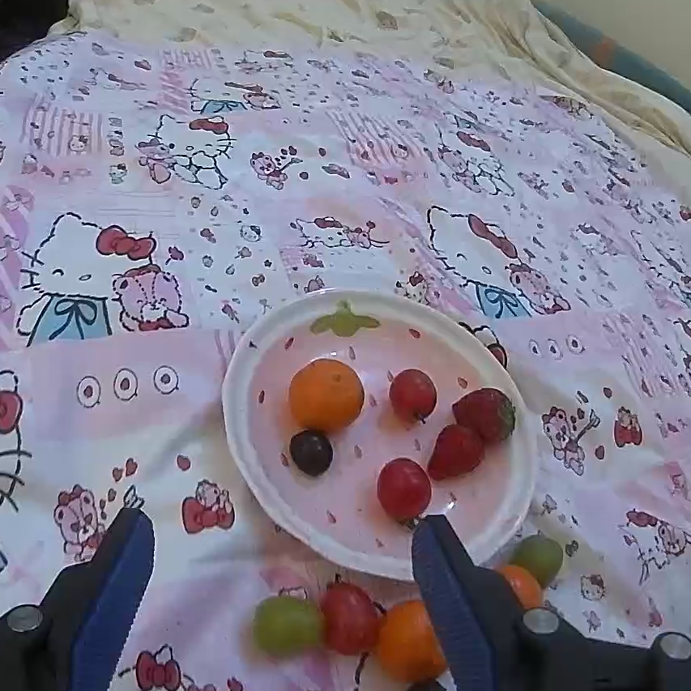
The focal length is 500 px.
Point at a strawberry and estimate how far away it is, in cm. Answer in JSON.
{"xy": [460, 449], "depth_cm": 28.4}
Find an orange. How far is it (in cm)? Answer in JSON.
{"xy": [325, 394], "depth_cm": 27.7}
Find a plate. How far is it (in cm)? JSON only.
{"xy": [383, 336], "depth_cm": 34.1}
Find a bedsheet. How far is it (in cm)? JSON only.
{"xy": [5, 361], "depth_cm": 25.2}
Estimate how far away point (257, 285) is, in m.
0.34
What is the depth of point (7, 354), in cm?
25.5
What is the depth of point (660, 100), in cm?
65.0
